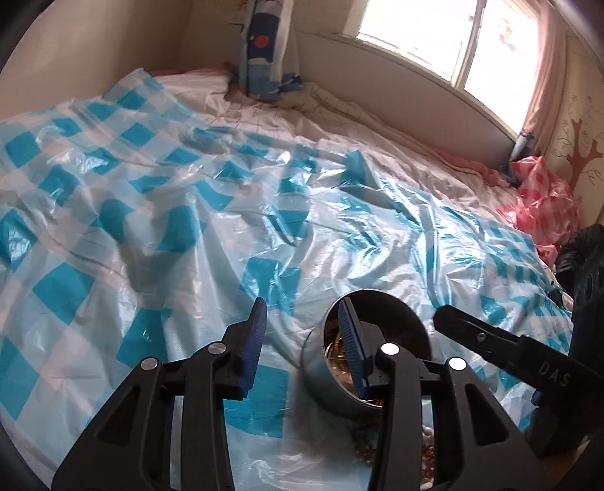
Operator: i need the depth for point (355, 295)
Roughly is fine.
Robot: Roughly 18 centimeters from the viewpoint.
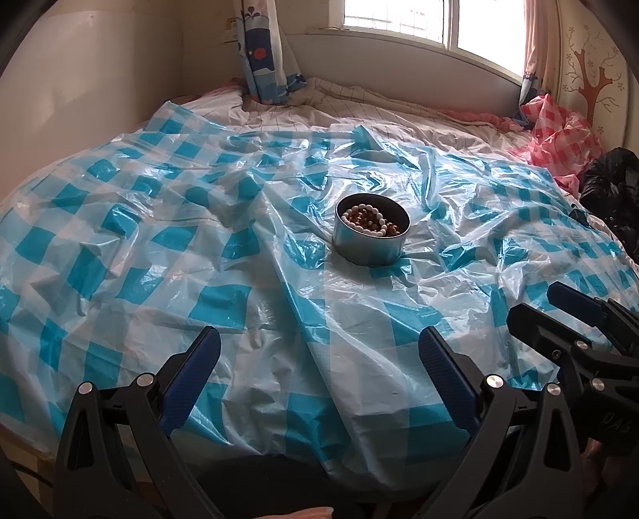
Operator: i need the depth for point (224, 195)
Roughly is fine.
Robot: Roughly 39 centimeters from the viewpoint.
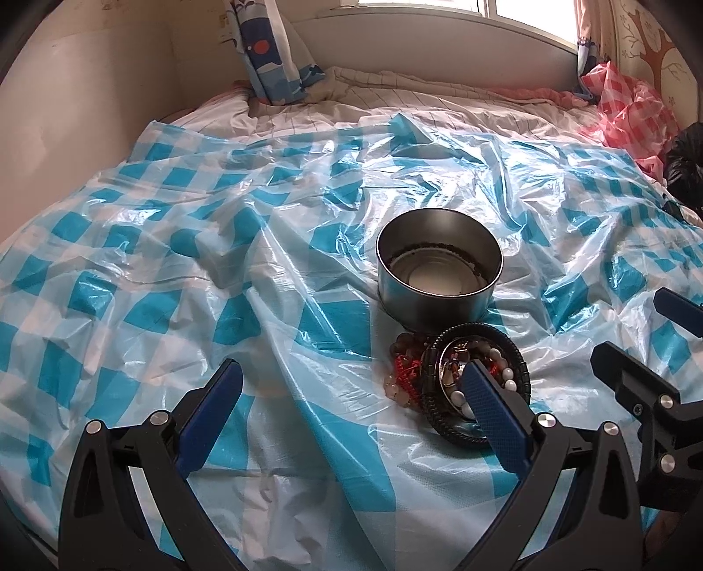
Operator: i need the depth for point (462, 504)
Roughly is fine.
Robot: Roughly 9 centimeters from the viewpoint.
